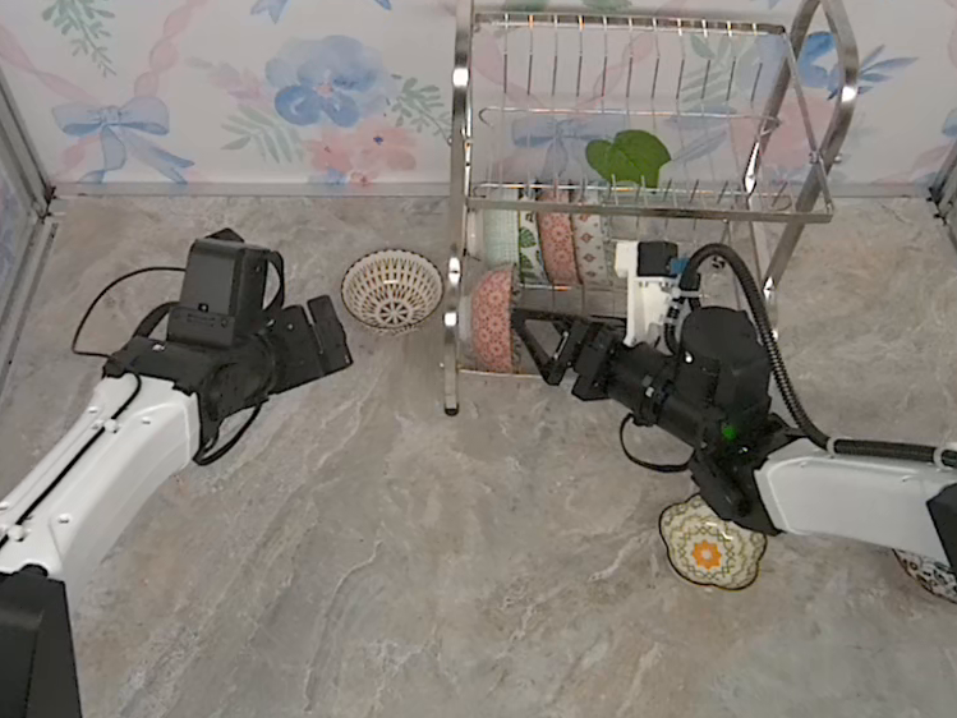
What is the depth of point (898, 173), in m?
1.264
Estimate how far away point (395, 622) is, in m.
0.883
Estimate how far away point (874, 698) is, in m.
0.842
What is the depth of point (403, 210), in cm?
121.3
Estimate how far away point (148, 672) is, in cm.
85.0
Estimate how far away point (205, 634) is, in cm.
87.4
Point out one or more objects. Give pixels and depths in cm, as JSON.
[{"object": "pale green grid bowl", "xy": [501, 225], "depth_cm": 101.7}, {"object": "green leaf-shaped dish", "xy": [635, 157], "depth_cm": 87.4}]
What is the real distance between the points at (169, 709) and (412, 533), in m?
0.266
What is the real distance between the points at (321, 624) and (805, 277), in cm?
69.5
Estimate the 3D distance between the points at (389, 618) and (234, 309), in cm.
36.1
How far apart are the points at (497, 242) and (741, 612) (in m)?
0.435
